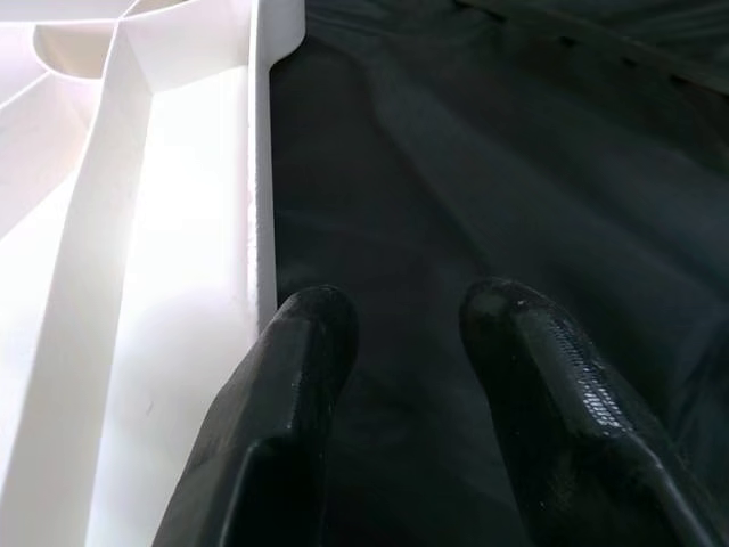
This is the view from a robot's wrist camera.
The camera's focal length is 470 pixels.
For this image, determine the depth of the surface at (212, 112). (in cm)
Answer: Maybe 18.9 centimeters.
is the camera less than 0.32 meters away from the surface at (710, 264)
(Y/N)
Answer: Y.
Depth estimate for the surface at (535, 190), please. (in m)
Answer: It's 0.172 meters away.
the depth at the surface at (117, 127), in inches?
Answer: The depth is 6.7 inches.
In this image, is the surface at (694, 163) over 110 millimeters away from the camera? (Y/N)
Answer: Y.
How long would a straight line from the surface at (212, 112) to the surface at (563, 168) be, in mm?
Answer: Around 144 millimeters, point to point.
